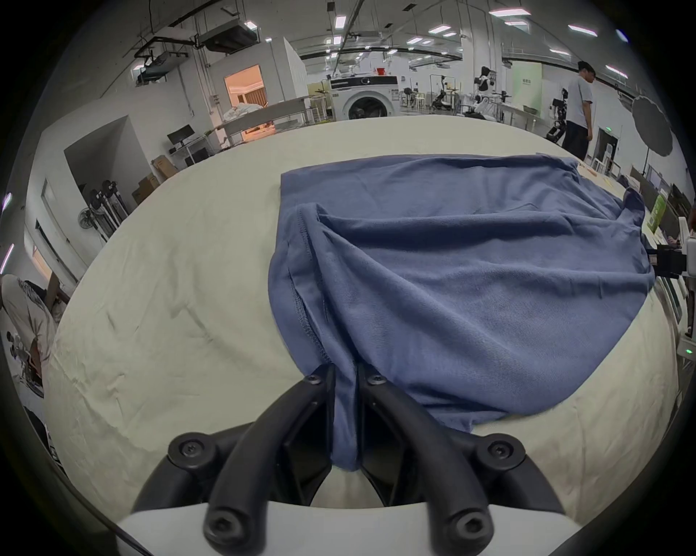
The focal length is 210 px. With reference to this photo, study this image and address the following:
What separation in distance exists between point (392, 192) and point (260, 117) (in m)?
1.808

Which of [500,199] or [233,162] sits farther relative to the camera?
[233,162]

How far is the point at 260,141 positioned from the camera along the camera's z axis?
60.3cm

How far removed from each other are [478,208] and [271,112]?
185.6 centimetres

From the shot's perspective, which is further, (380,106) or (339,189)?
(380,106)

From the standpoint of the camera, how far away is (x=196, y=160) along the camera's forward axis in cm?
380.7

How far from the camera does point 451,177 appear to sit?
244 mm

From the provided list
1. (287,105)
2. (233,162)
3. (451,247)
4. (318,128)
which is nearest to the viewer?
(451,247)

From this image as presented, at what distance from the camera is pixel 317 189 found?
0.251m

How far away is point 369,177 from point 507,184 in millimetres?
212

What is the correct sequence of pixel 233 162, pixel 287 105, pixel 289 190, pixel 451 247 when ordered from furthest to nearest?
1. pixel 287 105
2. pixel 233 162
3. pixel 289 190
4. pixel 451 247

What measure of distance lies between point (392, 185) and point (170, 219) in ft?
1.272

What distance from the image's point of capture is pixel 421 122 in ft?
1.709

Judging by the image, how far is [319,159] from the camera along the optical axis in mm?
310

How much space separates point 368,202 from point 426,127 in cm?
44.5

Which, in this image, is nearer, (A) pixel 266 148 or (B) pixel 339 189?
(B) pixel 339 189

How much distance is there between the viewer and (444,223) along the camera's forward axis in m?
0.184

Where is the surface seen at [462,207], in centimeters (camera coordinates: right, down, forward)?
(13.6, -8.5, 21.3)

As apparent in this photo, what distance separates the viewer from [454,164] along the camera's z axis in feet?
0.799

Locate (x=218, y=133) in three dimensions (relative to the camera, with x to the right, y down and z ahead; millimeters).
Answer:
(-3751, -4182, 4154)

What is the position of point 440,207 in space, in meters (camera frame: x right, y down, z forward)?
(0.108, -0.083, 0.215)

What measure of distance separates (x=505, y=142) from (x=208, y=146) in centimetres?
682.2

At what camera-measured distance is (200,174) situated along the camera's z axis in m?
0.477
